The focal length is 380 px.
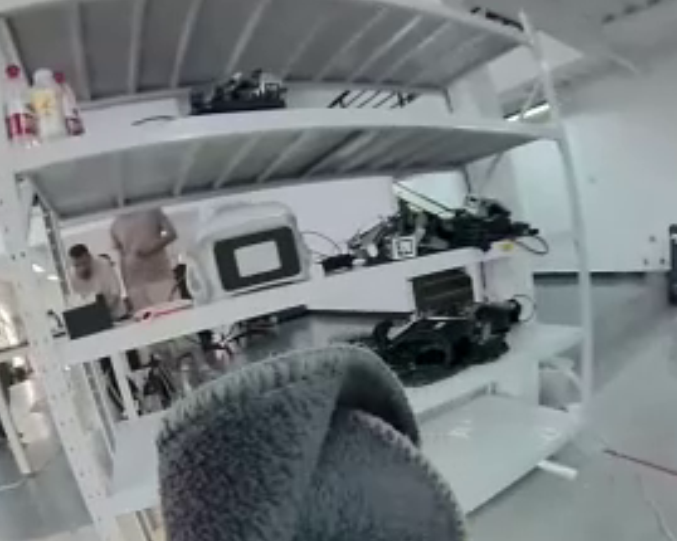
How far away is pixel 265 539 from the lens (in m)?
0.059

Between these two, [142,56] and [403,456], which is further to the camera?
[142,56]

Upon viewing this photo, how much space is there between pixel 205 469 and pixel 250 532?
0.049ft

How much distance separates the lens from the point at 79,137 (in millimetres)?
685

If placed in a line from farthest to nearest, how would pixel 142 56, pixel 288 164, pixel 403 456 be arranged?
pixel 288 164, pixel 142 56, pixel 403 456

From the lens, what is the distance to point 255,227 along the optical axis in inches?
41.96

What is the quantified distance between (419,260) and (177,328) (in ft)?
2.291

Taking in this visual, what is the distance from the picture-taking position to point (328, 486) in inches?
2.91

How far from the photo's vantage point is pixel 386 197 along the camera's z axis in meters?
4.274

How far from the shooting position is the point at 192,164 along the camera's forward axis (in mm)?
1096

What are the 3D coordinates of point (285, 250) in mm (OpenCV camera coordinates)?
(-148, -59, 1091)

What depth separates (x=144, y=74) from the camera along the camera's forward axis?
121.6 cm

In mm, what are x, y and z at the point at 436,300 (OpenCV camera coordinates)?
(1097, 315, 4329)

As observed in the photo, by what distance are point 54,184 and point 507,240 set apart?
1.395m

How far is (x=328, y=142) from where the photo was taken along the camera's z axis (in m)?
1.254

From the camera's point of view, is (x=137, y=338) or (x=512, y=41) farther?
(x=512, y=41)

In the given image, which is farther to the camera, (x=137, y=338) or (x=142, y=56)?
(x=142, y=56)

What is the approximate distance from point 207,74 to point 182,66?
0.129 metres

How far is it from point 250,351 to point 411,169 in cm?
312.4

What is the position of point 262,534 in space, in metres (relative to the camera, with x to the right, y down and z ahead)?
(-0.012, 0.049, 0.059)

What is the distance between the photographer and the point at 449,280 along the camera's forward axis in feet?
15.389

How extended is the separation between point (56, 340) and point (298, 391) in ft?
2.744

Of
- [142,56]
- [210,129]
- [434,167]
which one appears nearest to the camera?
[210,129]
